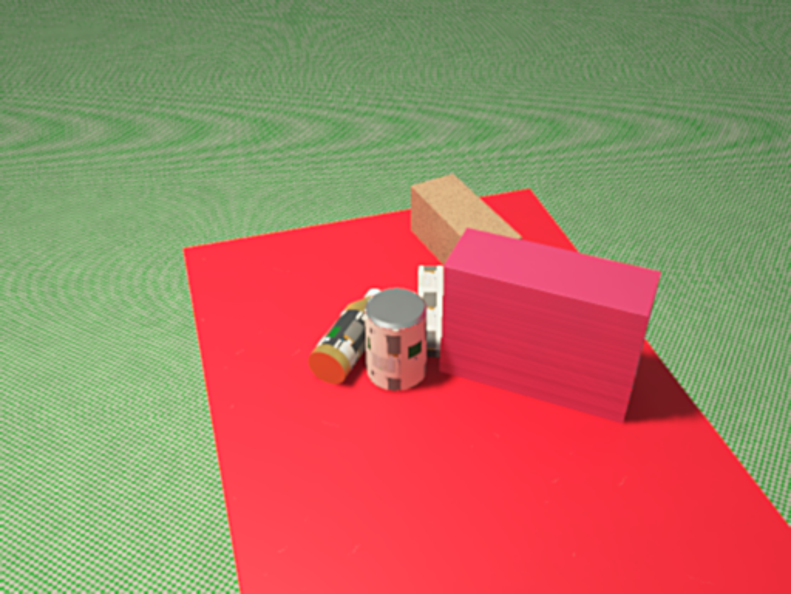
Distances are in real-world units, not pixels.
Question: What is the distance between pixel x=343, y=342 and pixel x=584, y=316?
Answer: approximately 0.30 m

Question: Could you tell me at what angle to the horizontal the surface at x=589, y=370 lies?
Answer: approximately 90 deg

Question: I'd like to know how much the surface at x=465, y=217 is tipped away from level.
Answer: approximately 0 deg

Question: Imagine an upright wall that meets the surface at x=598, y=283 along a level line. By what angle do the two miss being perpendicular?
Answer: approximately 0 deg

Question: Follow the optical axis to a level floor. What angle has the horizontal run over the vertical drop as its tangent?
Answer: approximately 50 deg

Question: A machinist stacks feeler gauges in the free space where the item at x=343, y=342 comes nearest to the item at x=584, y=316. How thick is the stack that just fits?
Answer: approximately 0.09 m

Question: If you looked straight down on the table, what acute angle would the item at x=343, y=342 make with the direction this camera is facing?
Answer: approximately 25 deg

